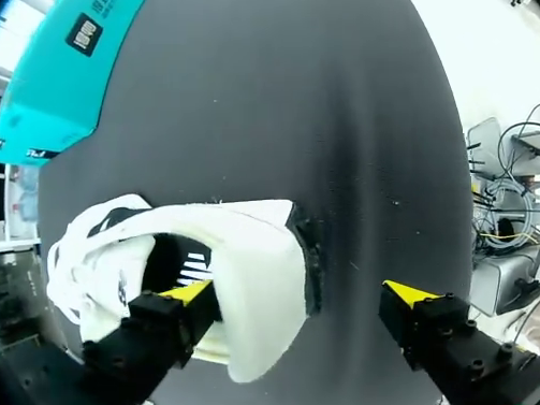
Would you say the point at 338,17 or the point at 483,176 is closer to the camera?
the point at 338,17

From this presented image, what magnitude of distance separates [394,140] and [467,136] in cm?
91.2

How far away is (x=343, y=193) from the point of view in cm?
16.3

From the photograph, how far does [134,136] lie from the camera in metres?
0.208

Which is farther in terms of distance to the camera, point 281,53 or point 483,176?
point 483,176

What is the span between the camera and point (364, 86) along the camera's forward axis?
16.0 centimetres

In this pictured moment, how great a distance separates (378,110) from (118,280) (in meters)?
0.223

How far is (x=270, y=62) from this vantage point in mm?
178

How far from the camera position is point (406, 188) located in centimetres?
15.2

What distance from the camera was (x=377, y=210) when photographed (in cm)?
15.7

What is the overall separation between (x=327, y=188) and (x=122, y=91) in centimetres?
27.3

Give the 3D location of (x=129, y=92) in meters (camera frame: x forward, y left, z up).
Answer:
(0.215, 0.177, 0.132)

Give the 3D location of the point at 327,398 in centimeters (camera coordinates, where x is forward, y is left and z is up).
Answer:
(16.0, -5.1, -19.9)

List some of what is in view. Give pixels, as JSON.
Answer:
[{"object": "white shoe", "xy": [247, 275]}]

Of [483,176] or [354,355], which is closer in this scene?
[354,355]

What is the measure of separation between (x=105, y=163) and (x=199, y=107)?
0.466 feet

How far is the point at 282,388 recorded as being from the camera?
0.170m

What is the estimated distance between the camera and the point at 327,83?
0.546 ft
